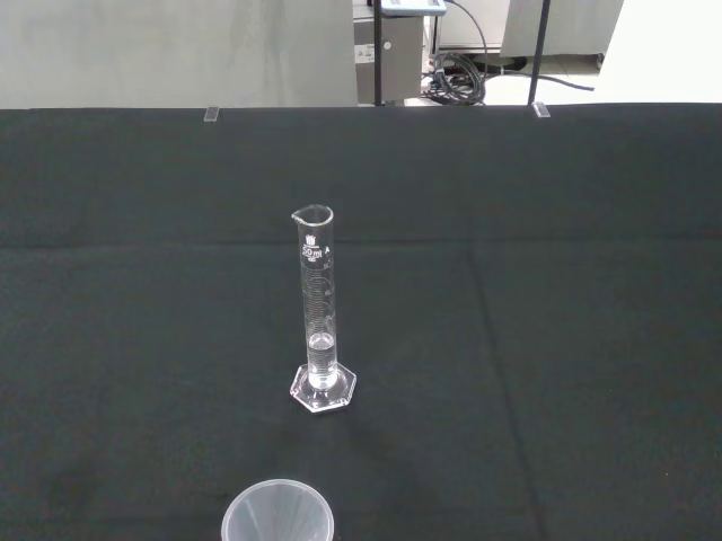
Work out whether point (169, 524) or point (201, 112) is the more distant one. Point (201, 112)
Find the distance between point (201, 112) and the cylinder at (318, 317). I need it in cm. ~58.7cm
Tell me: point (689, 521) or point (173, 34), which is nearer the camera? Point (689, 521)
